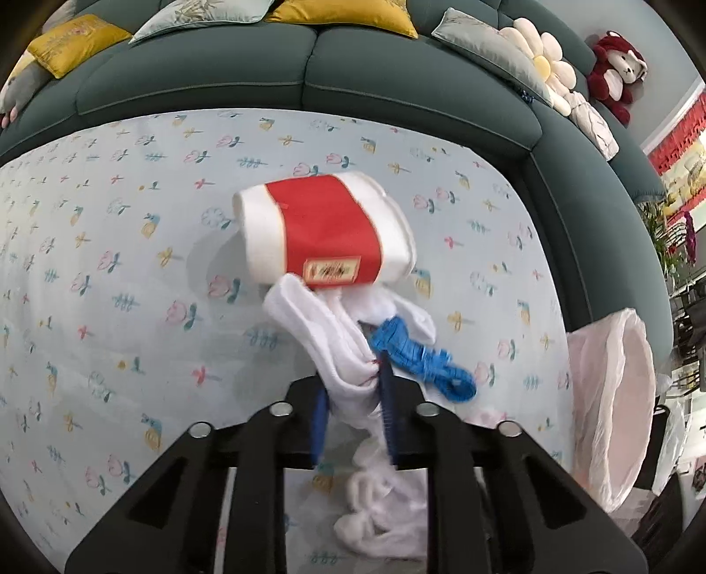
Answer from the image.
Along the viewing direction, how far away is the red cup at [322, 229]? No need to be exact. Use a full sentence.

Seen from the camera, the red cup at [322, 229] lies at a depth of 13 centimeters.

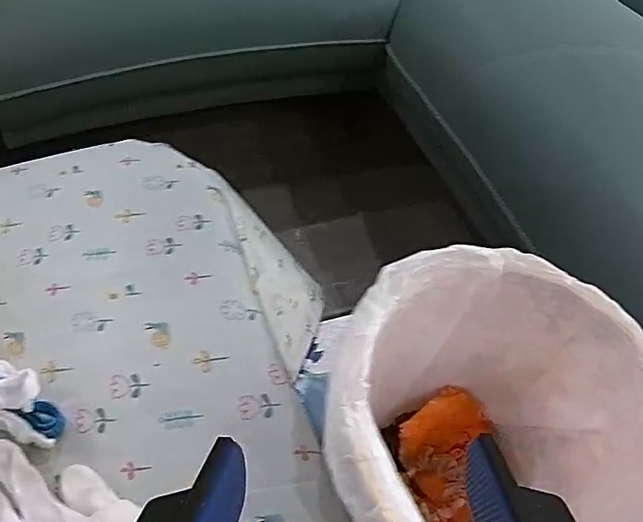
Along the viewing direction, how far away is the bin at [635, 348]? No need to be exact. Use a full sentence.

Seen from the camera, the bin at [635, 348] lies at a depth of 35 centimeters.

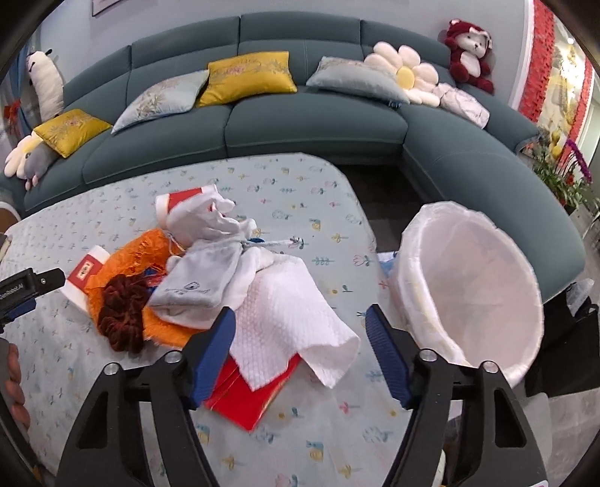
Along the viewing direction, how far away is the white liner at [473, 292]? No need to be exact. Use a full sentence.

Seen from the camera, the white liner at [473, 292] lies at a depth of 34 centimeters.

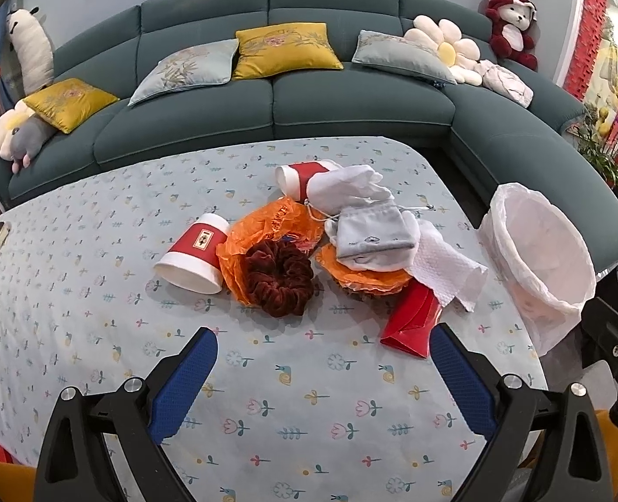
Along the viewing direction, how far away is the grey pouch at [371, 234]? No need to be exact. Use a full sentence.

Seen from the camera, the grey pouch at [371, 234] lies at a depth of 28 centimeters.

